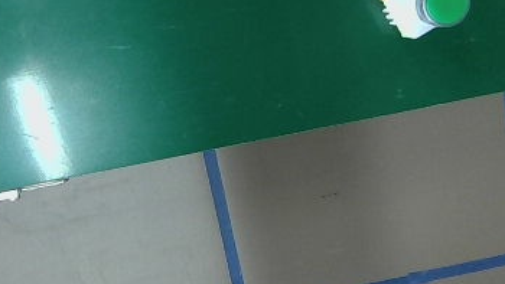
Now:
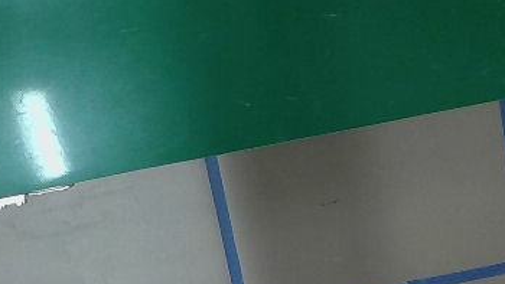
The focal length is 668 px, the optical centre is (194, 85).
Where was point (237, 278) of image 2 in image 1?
[235, 271]
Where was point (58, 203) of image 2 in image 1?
[52, 197]
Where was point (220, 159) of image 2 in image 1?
[218, 151]
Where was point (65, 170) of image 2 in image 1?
[59, 165]
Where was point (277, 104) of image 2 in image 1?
[278, 96]
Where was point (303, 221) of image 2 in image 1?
[303, 213]
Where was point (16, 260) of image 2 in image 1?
[10, 254]
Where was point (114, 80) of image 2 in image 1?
[109, 72]
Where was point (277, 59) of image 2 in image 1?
[278, 50]
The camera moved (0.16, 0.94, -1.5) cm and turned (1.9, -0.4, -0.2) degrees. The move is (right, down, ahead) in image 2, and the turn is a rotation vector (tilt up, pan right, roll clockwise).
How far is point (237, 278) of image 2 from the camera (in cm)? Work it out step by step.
Match in image 1: (235, 271)
Lens distortion: small
Without the rotation = (235, 271) rotated by (-1.9, 0.4, 0.2) degrees = (239, 295)
Parallax in y = 295 - 278 = 17 px
Pixels from centre = 295 - 85 = 210 px
Depth = (focal length * move down - pixels from centre * move ahead) / parallax = (668 * 0.94 - 210 * (-1.5)) / 17 = (627.92 - (-315)) / 17 = 942.92 / 17 = 55.5 cm
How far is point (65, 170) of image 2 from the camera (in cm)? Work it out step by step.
Match in image 1: (59, 165)
Lens distortion: small
Without the rotation = (59, 165) rotated by (-1.9, 0.4, 0.2) degrees = (63, 187)
Parallax in y = 187 - 170 = 17 px
Pixels from centre = 187 - 85 = 102 px
Depth = (focal length * move down - pixels from centre * move ahead) / parallax = (668 * 0.94 - 102 * (-1.5)) / 17 = (627.92 - (-153)) / 17 = 780.92 / 17 = 45.9 cm
